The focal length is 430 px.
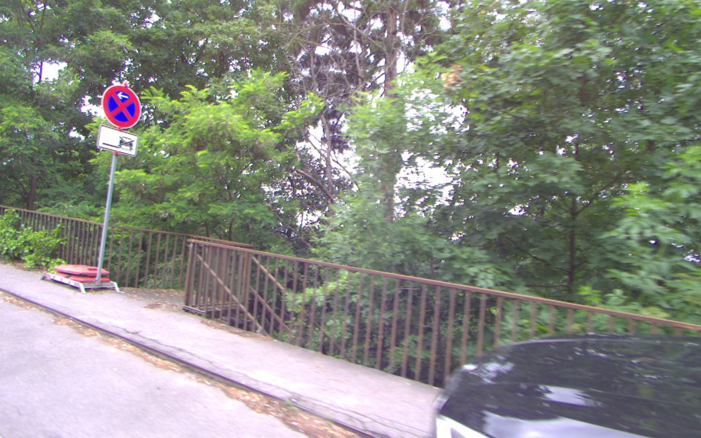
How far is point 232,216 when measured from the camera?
7628mm

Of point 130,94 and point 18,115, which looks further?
point 18,115

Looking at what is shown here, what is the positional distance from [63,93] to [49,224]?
4048 millimetres

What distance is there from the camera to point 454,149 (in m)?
6.48

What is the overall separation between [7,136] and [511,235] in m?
10.3

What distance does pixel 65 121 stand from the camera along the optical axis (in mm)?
12554

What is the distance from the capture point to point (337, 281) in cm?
614

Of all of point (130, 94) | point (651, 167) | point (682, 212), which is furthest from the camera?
point (130, 94)

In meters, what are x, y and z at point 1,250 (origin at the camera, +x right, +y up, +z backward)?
(-6.41, -0.56, -7.90)

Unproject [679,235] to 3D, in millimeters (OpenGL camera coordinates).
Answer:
(3132, -158, -4083)

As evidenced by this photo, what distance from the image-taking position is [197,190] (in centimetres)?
778

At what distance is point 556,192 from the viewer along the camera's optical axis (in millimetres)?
4890

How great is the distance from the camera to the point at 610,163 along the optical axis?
19.1 ft

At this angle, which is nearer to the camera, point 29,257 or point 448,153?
point 448,153

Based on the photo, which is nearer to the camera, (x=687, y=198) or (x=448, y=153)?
(x=687, y=198)

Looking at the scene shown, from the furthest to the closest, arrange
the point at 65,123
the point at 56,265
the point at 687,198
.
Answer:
the point at 65,123 → the point at 56,265 → the point at 687,198

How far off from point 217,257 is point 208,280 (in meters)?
0.48

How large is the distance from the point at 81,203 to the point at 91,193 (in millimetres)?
2474

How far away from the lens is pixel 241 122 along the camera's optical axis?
25.9ft

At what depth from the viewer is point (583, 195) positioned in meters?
5.19

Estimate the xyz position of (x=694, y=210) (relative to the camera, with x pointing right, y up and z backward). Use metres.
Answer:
(2.90, 0.07, -3.63)

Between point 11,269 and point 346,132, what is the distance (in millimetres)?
6417

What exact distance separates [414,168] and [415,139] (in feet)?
1.06
